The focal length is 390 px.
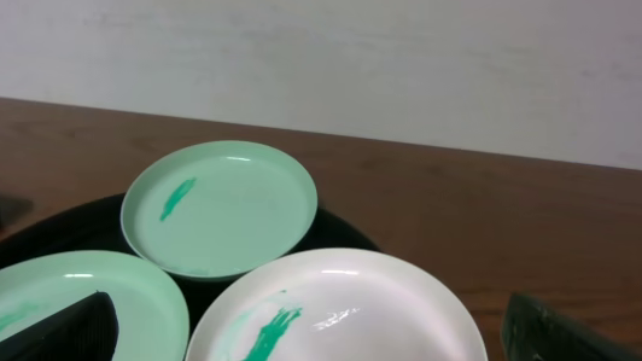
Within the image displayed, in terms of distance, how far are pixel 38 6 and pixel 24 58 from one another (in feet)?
0.317

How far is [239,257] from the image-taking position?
0.338 m

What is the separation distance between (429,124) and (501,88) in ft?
0.341

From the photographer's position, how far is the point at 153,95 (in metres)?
0.614

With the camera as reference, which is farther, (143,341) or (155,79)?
(155,79)

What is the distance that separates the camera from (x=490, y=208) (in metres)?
0.454

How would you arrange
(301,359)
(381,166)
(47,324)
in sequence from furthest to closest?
(381,166), (301,359), (47,324)

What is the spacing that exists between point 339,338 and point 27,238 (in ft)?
0.941

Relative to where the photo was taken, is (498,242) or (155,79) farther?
(155,79)

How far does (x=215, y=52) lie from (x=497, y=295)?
1.561 feet

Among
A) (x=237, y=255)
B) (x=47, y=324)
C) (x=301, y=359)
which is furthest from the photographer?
(x=237, y=255)

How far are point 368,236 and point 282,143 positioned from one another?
0.230m

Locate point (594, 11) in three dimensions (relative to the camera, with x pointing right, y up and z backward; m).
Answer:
(0.325, 0.201, -0.479)

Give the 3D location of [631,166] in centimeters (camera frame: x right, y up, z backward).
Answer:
(43.4, 2.0, -56.3)

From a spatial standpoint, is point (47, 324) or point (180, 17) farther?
point (180, 17)

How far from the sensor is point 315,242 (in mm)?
356

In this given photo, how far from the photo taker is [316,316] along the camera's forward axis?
11.23 inches

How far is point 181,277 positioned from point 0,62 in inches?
23.33

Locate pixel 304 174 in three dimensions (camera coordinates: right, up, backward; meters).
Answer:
(-0.017, 0.006, -0.398)

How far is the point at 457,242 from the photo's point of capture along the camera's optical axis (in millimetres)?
395

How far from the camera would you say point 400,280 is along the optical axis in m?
0.300

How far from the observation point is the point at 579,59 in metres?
0.506

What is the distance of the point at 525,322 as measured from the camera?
88mm
